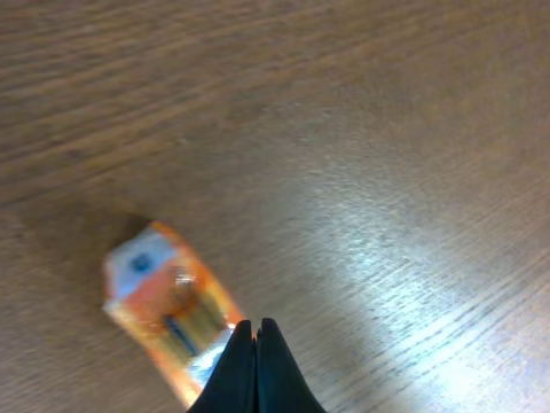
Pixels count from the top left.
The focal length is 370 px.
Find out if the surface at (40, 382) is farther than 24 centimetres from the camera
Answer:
No.
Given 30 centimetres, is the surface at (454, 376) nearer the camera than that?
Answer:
Yes.
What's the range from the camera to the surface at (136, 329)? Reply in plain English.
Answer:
I'd say 9.4 centimetres.
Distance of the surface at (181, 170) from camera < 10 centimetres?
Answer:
No.
